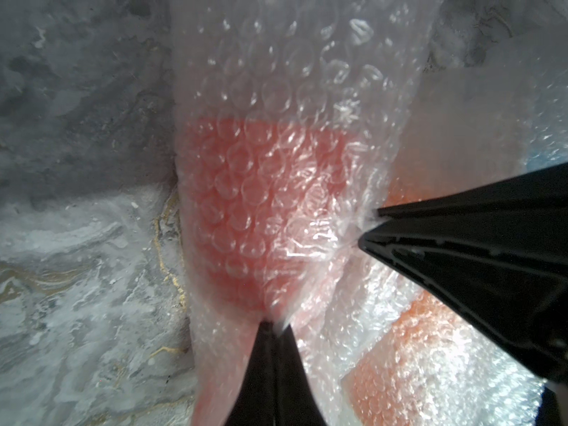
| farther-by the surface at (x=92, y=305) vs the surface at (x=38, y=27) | 4 cm. |
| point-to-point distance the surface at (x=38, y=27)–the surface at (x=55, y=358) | 16 cm. |
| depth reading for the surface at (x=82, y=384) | 15 cm. |
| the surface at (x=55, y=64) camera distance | 11 cm. |
